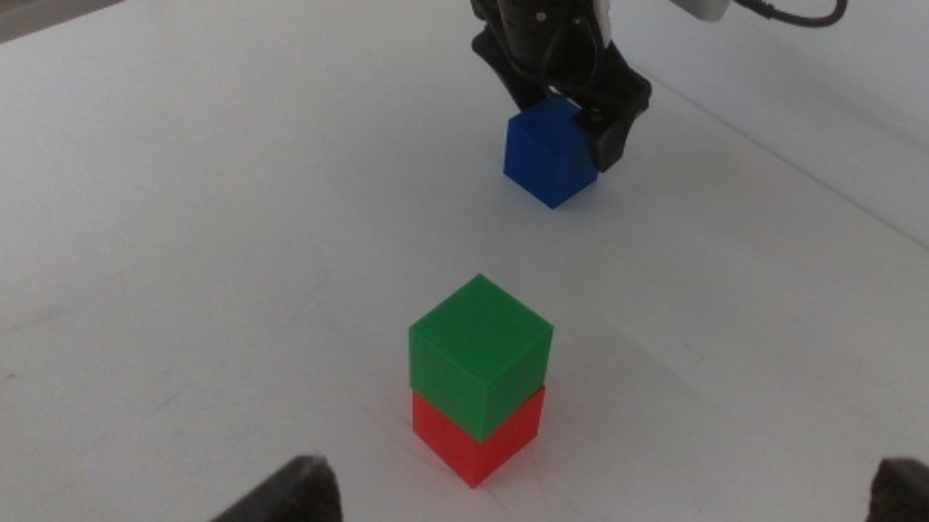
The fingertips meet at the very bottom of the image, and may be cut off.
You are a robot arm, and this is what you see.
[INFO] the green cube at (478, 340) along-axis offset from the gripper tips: 27.8 cm
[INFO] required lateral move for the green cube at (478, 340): left
